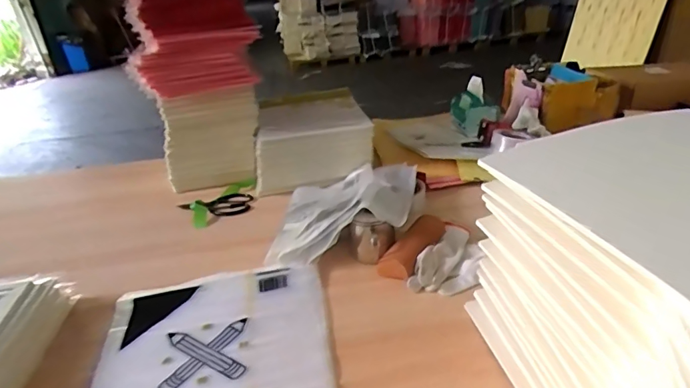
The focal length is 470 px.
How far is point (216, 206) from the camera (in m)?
1.056
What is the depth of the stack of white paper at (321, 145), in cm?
121.9
